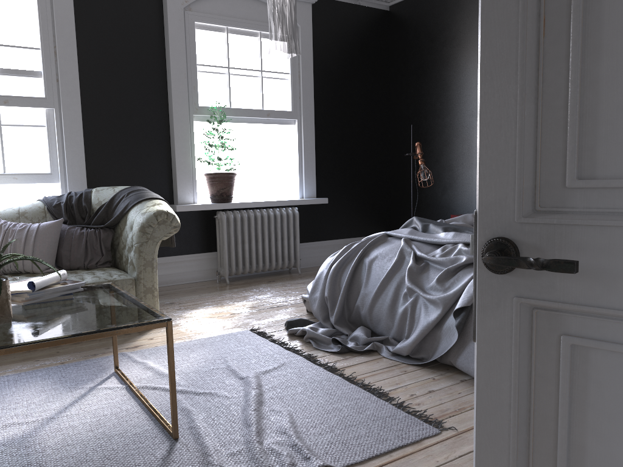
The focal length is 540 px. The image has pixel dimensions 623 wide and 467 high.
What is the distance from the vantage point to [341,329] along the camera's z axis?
12.6 ft

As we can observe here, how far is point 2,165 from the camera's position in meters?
5.10

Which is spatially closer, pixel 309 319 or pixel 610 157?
pixel 610 157

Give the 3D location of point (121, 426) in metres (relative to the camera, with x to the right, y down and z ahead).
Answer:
(-0.91, 0.87, 2.58)

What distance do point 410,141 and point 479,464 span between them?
258 inches

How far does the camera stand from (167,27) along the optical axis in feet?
18.9

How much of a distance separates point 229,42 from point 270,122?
103 cm

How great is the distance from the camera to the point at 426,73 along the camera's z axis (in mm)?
7058

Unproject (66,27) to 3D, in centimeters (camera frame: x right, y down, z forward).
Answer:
(-237, -210, 520)

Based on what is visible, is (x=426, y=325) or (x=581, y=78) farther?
(x=426, y=325)

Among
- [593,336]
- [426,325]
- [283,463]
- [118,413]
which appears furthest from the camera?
[426,325]

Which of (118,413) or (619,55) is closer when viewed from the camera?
(619,55)

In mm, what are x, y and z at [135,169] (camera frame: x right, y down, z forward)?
(-1893, -809, 5819)

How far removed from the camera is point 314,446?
234 cm

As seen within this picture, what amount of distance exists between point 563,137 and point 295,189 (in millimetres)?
5920

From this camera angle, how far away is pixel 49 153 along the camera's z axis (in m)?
5.29

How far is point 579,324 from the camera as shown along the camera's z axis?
1.07 m

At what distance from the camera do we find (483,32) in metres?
1.11

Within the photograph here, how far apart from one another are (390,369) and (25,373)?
226cm

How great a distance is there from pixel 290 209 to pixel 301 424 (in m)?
4.15

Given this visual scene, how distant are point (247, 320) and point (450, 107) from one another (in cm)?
398

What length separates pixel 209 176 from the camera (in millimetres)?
6037

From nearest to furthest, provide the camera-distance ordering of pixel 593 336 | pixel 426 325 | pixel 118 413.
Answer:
pixel 593 336 < pixel 118 413 < pixel 426 325
